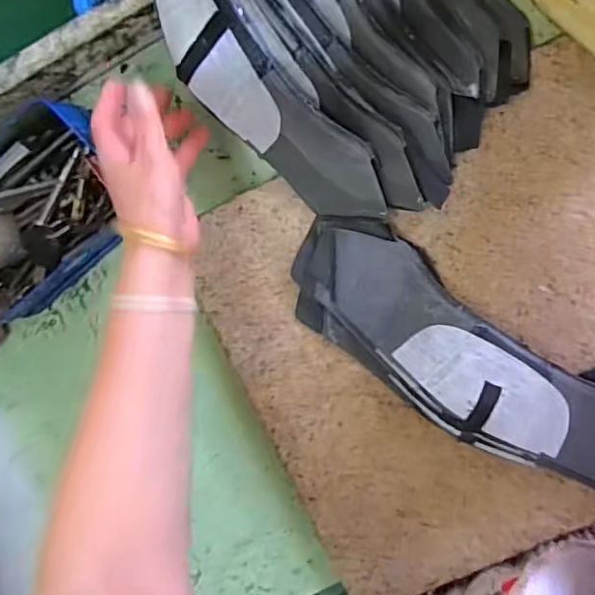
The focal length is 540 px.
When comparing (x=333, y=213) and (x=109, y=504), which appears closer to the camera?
(x=109, y=504)

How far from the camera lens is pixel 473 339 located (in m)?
0.412

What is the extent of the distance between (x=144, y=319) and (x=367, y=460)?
9.38 inches

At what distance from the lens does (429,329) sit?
0.424 meters

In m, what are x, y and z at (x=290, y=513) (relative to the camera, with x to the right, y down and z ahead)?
(0.001, 0.195, 0.546)

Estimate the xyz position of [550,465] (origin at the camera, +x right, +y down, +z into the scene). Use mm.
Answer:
(211, 138, 436)

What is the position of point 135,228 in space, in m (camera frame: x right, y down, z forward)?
(-0.103, -0.049, 0.383)

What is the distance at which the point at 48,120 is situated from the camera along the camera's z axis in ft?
1.643

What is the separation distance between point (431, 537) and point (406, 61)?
1.340 feet

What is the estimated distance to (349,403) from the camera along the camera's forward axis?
1.610 ft

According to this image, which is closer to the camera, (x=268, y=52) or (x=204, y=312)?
(x=268, y=52)

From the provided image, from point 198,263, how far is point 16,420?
0.827ft

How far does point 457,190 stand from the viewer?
16.89 inches

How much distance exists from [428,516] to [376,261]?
0.234 metres

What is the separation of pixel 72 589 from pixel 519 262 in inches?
14.11

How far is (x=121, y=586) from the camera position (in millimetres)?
332

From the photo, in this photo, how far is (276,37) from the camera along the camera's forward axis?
371 mm

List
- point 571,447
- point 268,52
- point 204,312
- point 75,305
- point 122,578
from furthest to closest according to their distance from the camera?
point 75,305, point 204,312, point 571,447, point 268,52, point 122,578

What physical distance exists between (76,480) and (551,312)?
0.354m

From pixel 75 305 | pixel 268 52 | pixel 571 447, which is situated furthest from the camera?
pixel 75 305

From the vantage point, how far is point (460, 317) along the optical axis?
0.420 metres

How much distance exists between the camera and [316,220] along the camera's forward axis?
460 millimetres

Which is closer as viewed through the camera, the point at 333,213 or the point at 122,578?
the point at 122,578
